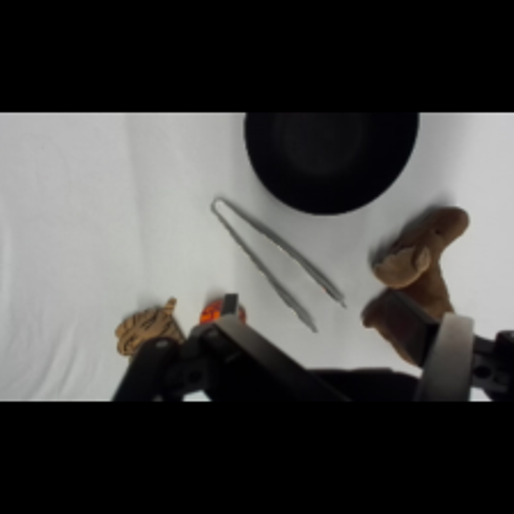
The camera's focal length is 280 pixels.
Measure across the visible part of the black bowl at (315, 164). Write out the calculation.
True span ≈ 16.2 cm
Opposite edges: (253, 164), (405, 164)
Apparent span = 405 - 253 = 152 px
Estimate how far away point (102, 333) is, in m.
0.45
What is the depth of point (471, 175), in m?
0.35
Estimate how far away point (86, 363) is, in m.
0.47
